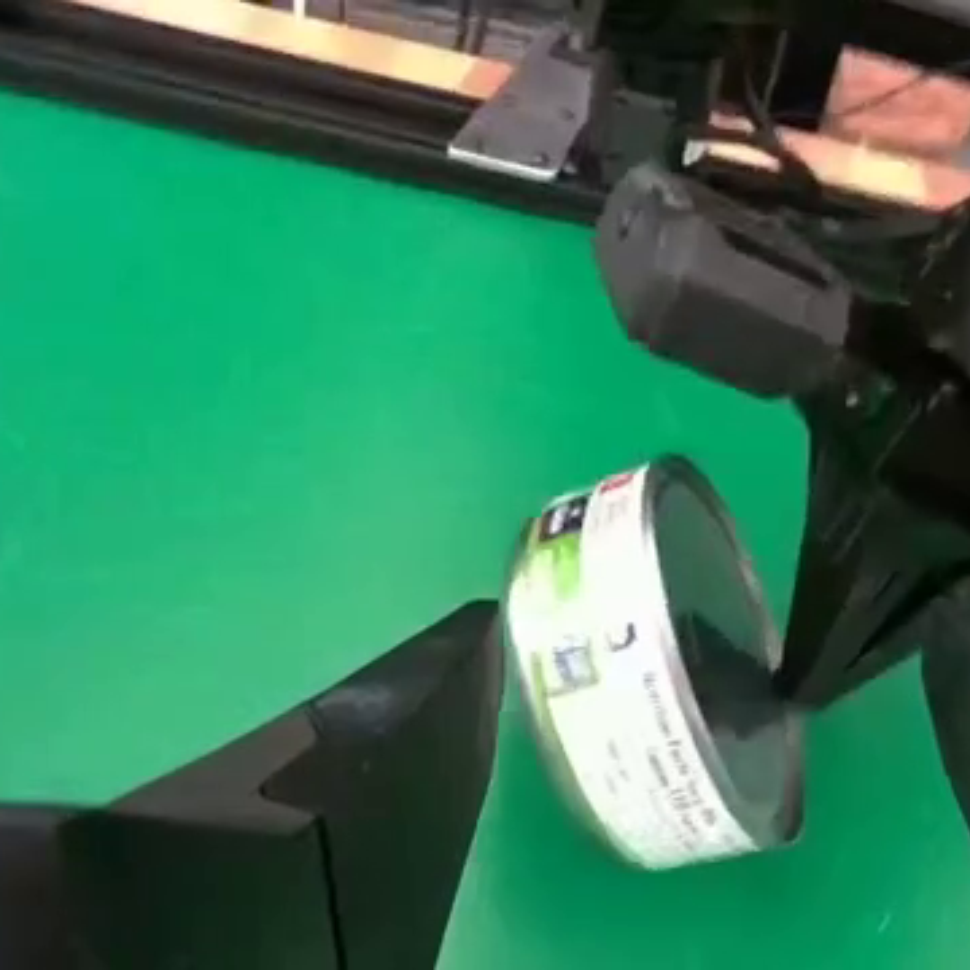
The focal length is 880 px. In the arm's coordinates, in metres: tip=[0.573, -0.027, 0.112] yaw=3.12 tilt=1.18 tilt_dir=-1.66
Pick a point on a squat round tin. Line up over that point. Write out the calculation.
Squat round tin: pixel (648, 669)
Spot straight below the gripper: (574, 963)
Error right in the image ≈ 0.002 m
Error up in the image ≈ 0.022 m
Image right, in the arm's axes = (cos(yaw), sin(yaw)) = (cos(3.12), sin(3.12)) = (-1.000, 0.022)
Image up, in the arm's axes = (-sin(yaw), cos(yaw)) = (-0.022, -1.000)
Move = error right × image right + error up × image up = 0.002 × (-1.000, 0.022) + 0.022 × (-0.022, -1.000) = (-0.002, -0.022) m
Goal = tip + move = (0.573, -0.027) + (-0.002, -0.022) = (0.571, -0.049) m
Distance to move = √((-0.002)² + (-0.022)²) = 0.022 m
Lined up before the move (within 0.02 m)? 0.022 ≥ 0.02, so no
